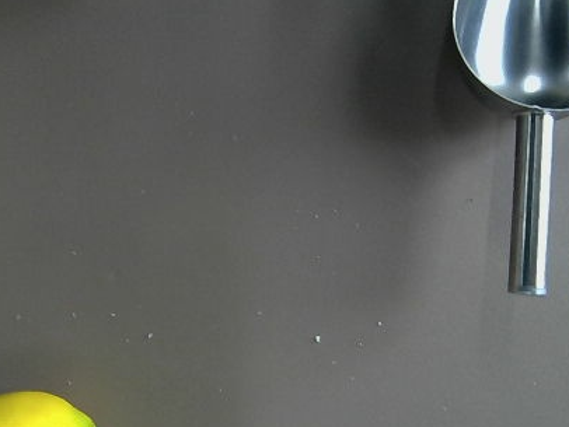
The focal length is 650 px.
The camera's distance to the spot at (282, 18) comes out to 0.379 metres.
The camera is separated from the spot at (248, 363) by 0.375 metres.
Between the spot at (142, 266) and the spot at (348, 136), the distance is 0.142 metres.
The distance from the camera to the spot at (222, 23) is 0.380 metres.
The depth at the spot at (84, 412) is 0.378 metres.
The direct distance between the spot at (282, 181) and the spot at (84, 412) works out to 0.176 metres.
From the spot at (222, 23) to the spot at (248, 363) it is 0.199 metres.
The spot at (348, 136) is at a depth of 0.377 metres.
